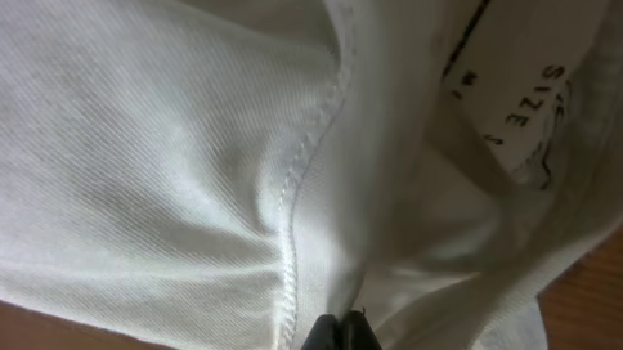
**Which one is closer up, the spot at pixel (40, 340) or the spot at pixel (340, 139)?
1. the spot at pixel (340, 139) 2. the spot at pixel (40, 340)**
1

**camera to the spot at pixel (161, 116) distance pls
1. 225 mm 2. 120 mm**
2

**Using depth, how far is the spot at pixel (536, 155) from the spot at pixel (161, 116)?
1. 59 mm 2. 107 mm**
2

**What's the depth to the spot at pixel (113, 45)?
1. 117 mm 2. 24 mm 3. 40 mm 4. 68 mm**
1

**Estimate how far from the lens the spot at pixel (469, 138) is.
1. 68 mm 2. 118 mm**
2

